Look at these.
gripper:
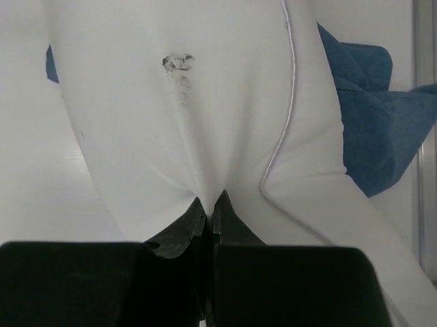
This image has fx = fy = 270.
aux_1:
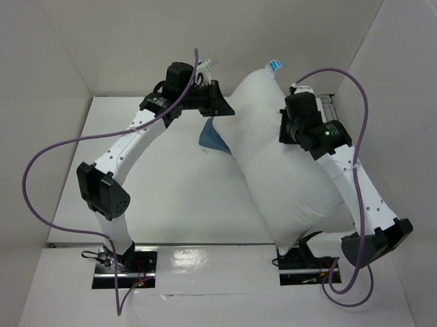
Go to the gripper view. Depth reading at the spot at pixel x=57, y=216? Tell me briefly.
Roughly 0.434 m.
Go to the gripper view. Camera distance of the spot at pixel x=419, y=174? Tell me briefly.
About 0.420 m.
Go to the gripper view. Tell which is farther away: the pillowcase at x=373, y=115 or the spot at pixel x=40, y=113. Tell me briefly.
The spot at pixel x=40, y=113, I'd say.
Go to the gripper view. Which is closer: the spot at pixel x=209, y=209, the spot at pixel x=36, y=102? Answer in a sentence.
I'd say the spot at pixel x=209, y=209.
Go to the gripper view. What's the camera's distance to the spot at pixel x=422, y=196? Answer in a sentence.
That's 0.422 m.
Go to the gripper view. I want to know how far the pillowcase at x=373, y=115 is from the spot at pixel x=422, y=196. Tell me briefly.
0.169 m
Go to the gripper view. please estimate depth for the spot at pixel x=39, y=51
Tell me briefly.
Around 0.428 m.
